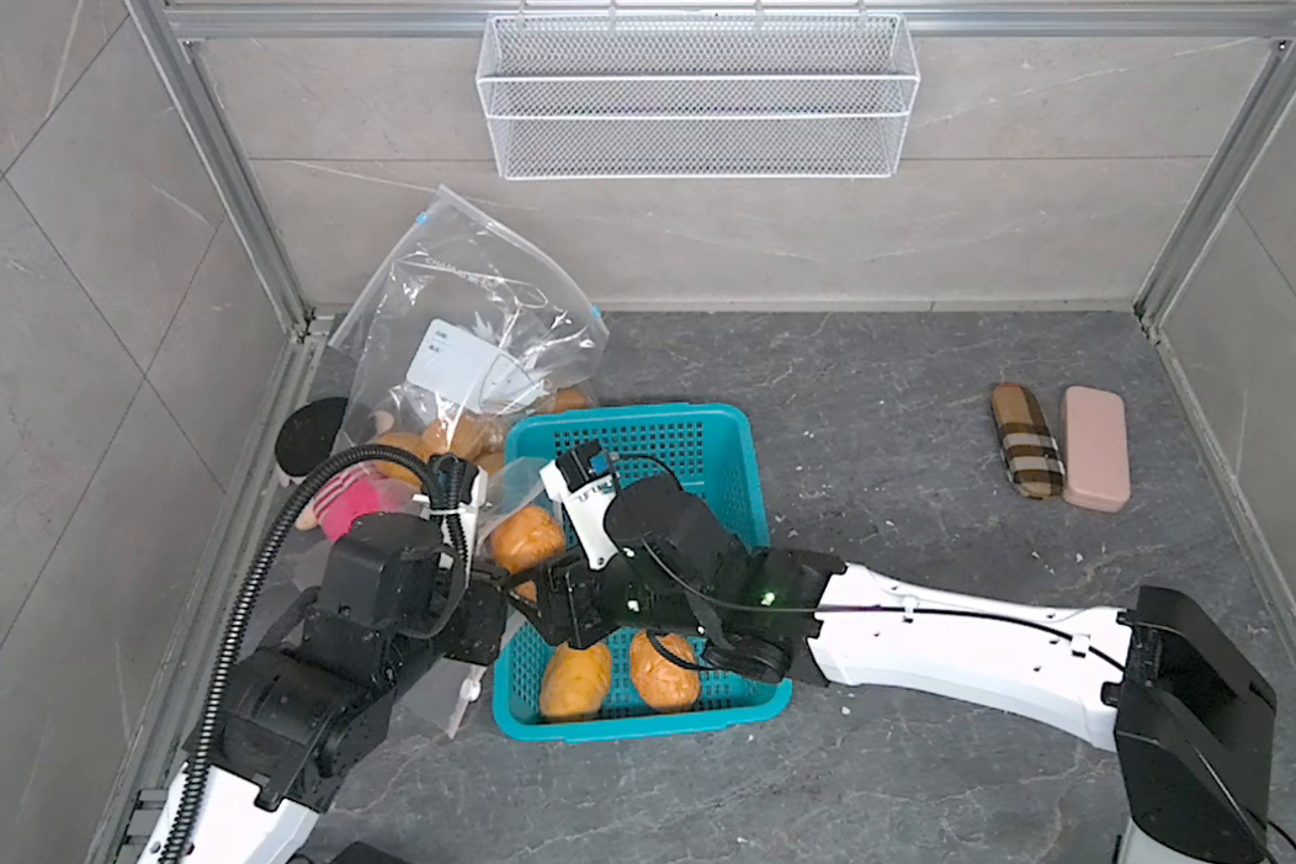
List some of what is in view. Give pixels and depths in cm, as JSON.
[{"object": "pink rectangular box", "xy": [1097, 477], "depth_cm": 103.1}, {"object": "brown cylindrical bottle", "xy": [1032, 454], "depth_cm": 104.8}]
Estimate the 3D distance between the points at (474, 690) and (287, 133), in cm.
70.9
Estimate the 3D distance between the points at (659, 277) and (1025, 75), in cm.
51.4
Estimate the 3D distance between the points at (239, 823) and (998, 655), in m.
0.406
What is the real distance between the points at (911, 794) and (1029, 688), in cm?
41.0
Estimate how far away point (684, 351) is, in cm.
119.0
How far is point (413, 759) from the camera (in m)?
0.858
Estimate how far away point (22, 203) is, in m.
0.760
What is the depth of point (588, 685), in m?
0.847
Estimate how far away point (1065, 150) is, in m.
1.085
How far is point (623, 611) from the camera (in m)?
0.663
